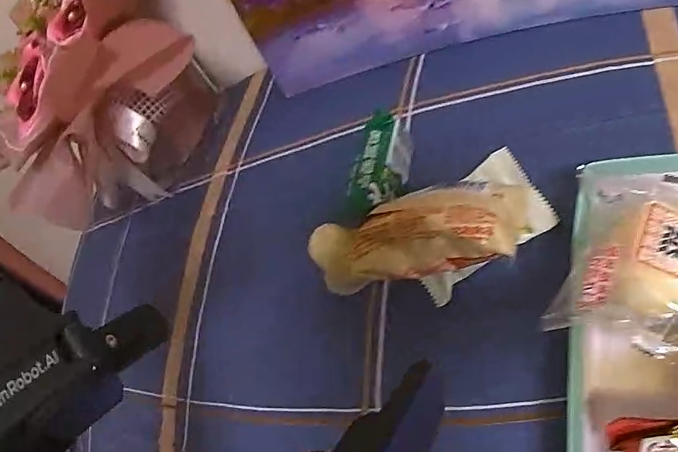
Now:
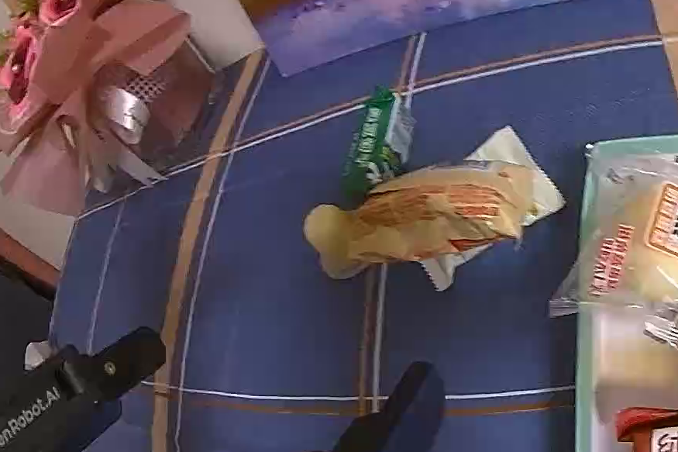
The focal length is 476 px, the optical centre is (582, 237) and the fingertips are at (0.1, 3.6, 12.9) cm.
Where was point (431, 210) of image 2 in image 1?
[429, 230]
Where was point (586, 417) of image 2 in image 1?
[578, 427]
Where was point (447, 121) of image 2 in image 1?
[445, 142]
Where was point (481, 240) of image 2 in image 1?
[477, 258]
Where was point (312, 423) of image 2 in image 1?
[316, 433]
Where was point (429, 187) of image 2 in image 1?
[427, 208]
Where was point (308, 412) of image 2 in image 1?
[312, 424]
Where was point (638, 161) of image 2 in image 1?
[627, 181]
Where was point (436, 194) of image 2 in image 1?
[434, 214]
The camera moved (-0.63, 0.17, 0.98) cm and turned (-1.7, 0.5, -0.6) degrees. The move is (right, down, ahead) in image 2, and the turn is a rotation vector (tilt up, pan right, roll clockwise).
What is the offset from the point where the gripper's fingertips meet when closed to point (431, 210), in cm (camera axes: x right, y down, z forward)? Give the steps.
In image 1: (429, 230)
Lens distortion: small
Corrected for the turn = (429, 230) rotated by (1.7, -0.5, 0.6) degrees = (424, 214)
Parallax in x = 424 - 431 = -7 px, too small to triangulate
Depth ≈ 21.1 cm
Right of the camera ≈ -6.9 cm
Down from the camera ≈ -1.3 cm
From the fingertips = (right, down, depth) - fingertips = (-6.9, -1.3, 21.1) - (0.1, 3.6, 12.9) = (-7.0, -4.9, 8.2) cm
Would closing now pinch that exact spot? no
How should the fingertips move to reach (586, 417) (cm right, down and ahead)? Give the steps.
In image 1: (578, 427)
Lens distortion: small
Corrected for the turn = (578, 427) rotated by (1.7, -0.5, 0.6) degrees = (572, 411)
Parallax in x = 572 - 586 = -14 px
Pixels from centre = 572 - 582 = -10 px
Depth = (focal length * move right - pixels from centre * move ahead) / parallax = (476 * (-0.63) - (-10) * 0.98) / (-14) = (-299.88 - (-9.8)) / (-14) = -290.08 / (-14) = 20.7 cm
Right of the camera ≈ 0.2 cm
Down from the camera ≈ 8.2 cm
From the fingertips = (right, down, depth) - fingertips = (0.2, 8.2, 20.7) - (0.1, 3.6, 12.9) = (0.1, 4.6, 7.8) cm
Would closing now pinch that exact spot? no
